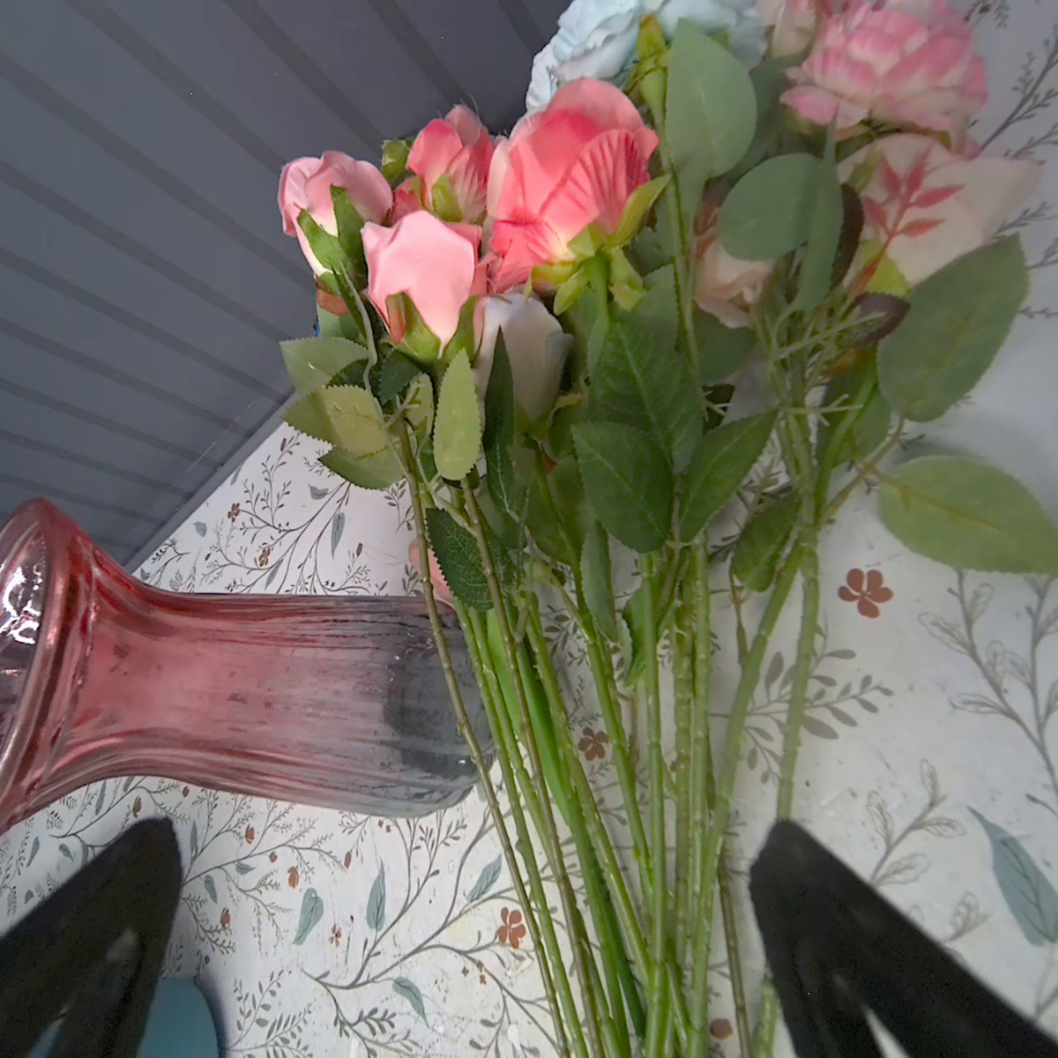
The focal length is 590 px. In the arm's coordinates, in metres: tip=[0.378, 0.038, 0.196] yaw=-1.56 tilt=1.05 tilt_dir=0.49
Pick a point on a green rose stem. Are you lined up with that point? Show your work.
Green rose stem: at (554, 960)
Spot straight below the gripper: (733, 818)
Error right in the image ≈ -0.080 m
Error up in the image ≈ -0.049 m
Image right, in the arm's axes = (cos(yaw), sin(yaw)) = (cos(-1.56), sin(-1.56)) = (0.011, -1.000)
Image up, in the arm's axes = (-sin(yaw), cos(yaw)) = (1.000, 0.011)
Move = error right * image right + error up * image up = -0.080 * (0.011, -1.000) + (-0.049) * (1.000, 0.011) = (-0.050, 0.079) m
Goal = tip + move = (0.378, 0.038) + (-0.050, 0.079) = (0.328, 0.117) m
Distance to move = sqrt((-0.050)^2 + 0.079^2) = 0.093 m
Lined up (within 0.02 m)? 0.093 >= 0.02, so no
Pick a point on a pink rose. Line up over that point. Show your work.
Pink rose: at (571, 160)
Spot straight below the gripper: (733, 818)
Error right in the image ≈ 0.006 m (measured parallel to the ground, though from here the point appears left of the landing spot)
Error up in the image ≈ 0.207 m
Image right, in the arm's axes = (cos(yaw), sin(yaw)) = (cos(-1.56), sin(-1.56)) = (0.011, -1.000)
Image up, in the arm's axes = (-sin(yaw), cos(yaw)) = (1.000, 0.011)
Move = error right * image right + error up * image up = 0.006 * (0.011, -1.000) + 0.207 * (1.000, 0.011) = (0.207, -0.004) m
Goal = tip + move = (0.378, 0.038) + (0.207, -0.004) = (0.585, 0.034) m
Distance to move = sqrt(0.207^2 + (-0.004)^2) = 0.207 m
Lined up before moving (within 0.02 m)? 0.207 >= 0.02, so no
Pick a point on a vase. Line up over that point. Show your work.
Vase: at (101, 677)
Spot straight below the gripper: (733, 818)
Error right in the image ≈ -0.128 m
Error up in the image ≈ 0.039 m
Image right, in the arm's axes = (cos(yaw), sin(yaw)) = (cos(-1.56), sin(-1.56)) = (0.011, -1.000)
Image up, in the arm's axes = (-sin(yaw), cos(yaw)) = (1.000, 0.011)
Move = error right * image right + error up * image up = -0.128 * (0.011, -1.000) + 0.039 * (1.000, 0.011) = (0.038, 0.128) m
Goal = tip + move = (0.378, 0.038) + (0.038, 0.128) = (0.416, 0.166) m
Distance to move = sqrt(0.038^2 + 0.128^2) = 0.134 m
Lined up before moving (within 0.02 m)? 0.134 >= 0.02, so no
